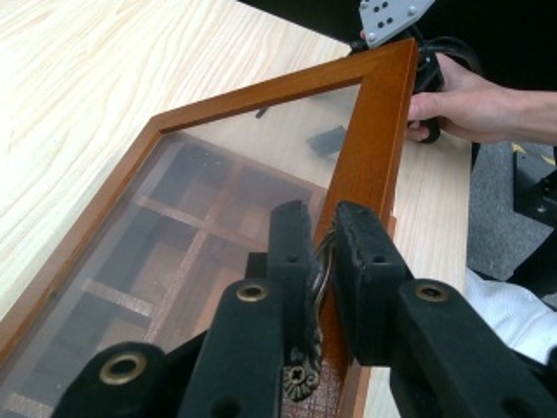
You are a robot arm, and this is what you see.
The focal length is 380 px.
The real-world distance between the point at (77, 272) and the point at (107, 173) is approximately 0.11 meters.
The real-world distance between the point at (108, 25) and the point at (173, 129) is approximately 0.21 meters.
The real-world distance between the point at (91, 194) and the point at (291, 316) is approximately 0.28 meters.
The distance from the camera to the point at (328, 168) is 0.19 meters.
The point at (107, 173) is at a depth of 0.32 meters.
The point at (91, 194) appears at a camera distance of 0.31 meters.
In this photo, of the point at (173, 129) and the point at (108, 25), the one closer to the camera is the point at (173, 129).
